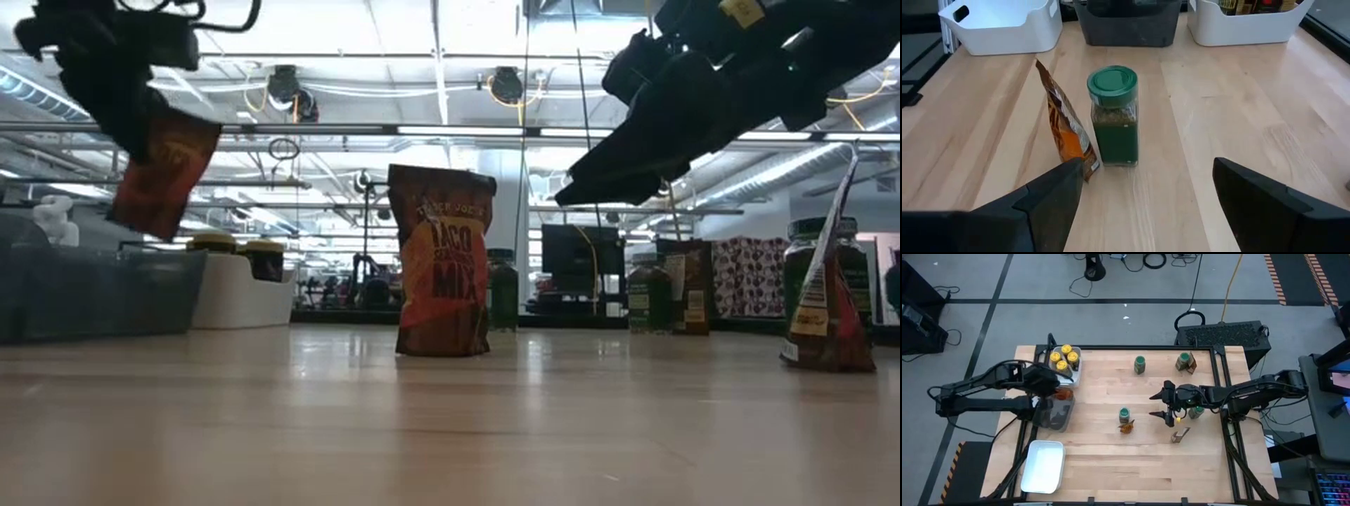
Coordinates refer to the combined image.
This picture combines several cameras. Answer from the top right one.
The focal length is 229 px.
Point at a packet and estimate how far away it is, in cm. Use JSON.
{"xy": [1067, 133], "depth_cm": 19.3}
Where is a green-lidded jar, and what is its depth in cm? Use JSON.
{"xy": [1113, 115], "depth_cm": 20.2}
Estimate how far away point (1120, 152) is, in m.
0.241
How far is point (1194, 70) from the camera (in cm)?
38.2
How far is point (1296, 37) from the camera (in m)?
0.436
